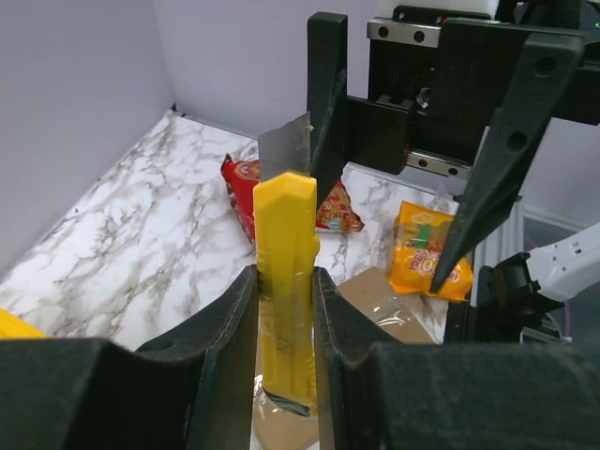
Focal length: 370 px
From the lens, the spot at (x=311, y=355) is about 6.2 inches away.
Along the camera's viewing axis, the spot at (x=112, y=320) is 22.4 inches out.
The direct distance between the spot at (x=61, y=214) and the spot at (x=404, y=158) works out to 26.7 inches.
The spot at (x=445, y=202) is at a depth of 30.2 inches.
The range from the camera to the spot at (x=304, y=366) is 6.3 inches.
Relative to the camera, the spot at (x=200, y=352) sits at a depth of 2.6 inches.
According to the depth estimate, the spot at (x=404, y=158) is 9.5 inches from the camera.
